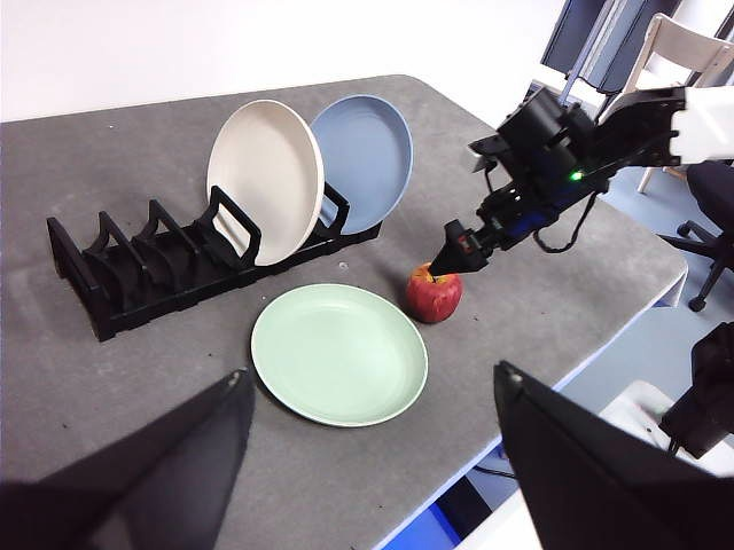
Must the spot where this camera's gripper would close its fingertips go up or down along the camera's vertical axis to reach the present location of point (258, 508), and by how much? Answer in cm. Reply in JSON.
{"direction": "down", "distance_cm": 17.9}

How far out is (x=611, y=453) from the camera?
8.6cm

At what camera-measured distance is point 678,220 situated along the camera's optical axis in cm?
266.9

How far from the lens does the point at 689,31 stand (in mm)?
2330

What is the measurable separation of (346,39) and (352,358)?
759mm

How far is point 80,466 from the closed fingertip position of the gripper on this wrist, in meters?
0.068

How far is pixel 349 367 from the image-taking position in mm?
590

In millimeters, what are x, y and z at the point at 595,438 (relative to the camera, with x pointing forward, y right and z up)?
(91, 38, -28)

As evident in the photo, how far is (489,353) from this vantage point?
66.7cm

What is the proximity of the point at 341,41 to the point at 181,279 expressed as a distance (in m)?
0.695

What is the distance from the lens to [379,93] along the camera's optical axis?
114.1cm

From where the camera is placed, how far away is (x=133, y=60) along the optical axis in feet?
2.761

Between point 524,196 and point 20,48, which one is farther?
point 20,48

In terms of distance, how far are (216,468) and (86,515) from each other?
4.0 cm

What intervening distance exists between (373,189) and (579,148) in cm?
29.2

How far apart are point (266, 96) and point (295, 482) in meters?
0.767

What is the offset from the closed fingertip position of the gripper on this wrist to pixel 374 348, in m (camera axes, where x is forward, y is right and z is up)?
(0.482, -0.001, -0.060)

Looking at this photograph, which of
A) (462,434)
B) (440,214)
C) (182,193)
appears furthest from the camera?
(440,214)

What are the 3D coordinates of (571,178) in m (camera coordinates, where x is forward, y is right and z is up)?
(0.507, 0.190, 0.095)

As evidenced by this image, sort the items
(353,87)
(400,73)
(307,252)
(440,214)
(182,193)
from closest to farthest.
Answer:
1. (307,252)
2. (182,193)
3. (440,214)
4. (353,87)
5. (400,73)

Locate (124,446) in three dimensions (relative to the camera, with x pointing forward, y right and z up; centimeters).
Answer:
(9.0, -4.3, -2.9)

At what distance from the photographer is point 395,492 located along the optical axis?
0.501 m

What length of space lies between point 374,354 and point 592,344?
32.2cm

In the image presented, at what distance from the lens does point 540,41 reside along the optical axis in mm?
1523

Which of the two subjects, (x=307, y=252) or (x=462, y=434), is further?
(x=307, y=252)

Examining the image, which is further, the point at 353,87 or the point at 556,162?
the point at 353,87

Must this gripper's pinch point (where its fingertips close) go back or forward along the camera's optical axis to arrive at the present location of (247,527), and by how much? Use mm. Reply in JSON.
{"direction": "forward", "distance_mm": 316}
